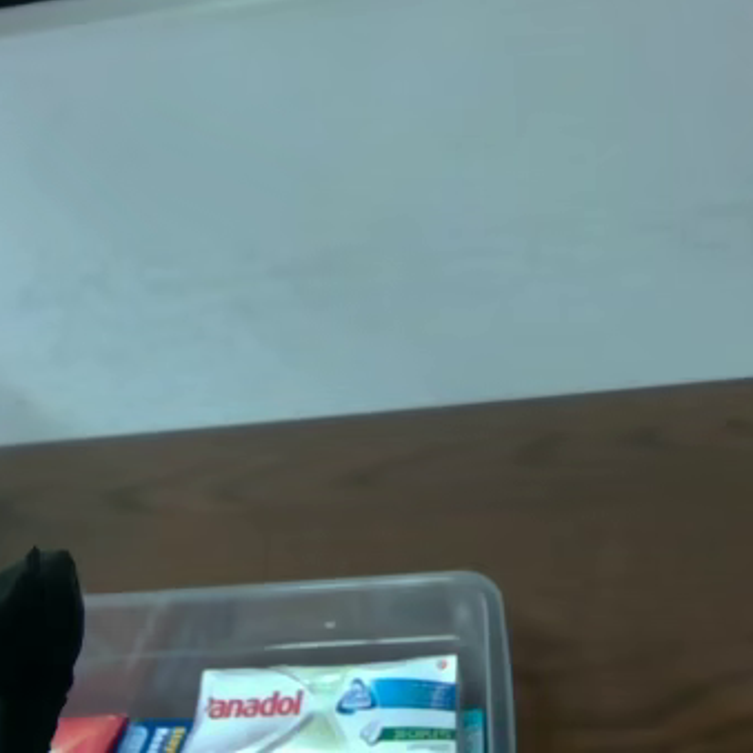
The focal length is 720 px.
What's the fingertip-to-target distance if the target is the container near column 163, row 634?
Estimated at 292 mm.
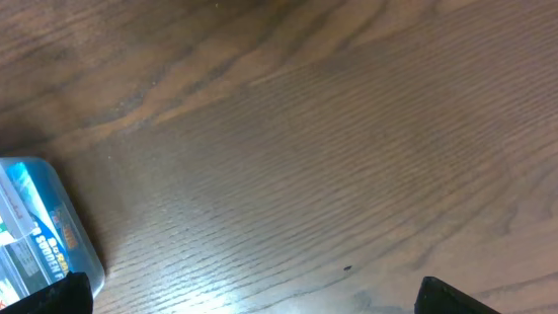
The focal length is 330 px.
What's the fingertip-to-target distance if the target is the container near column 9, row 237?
Estimated at 176 mm.
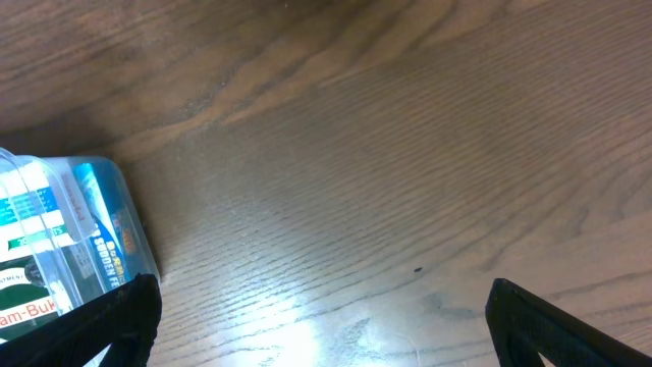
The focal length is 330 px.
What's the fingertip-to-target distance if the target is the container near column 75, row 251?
Estimated at 178 mm.
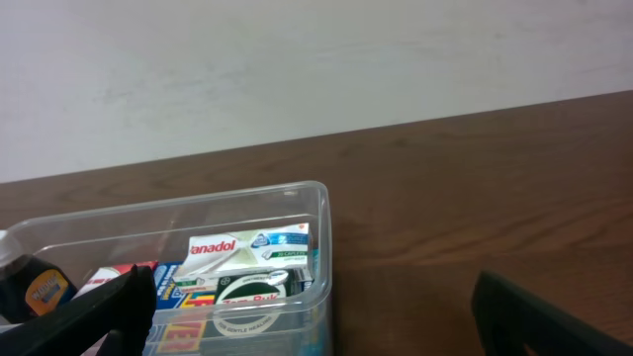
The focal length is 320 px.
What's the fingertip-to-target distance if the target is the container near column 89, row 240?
Estimated at 346 mm.
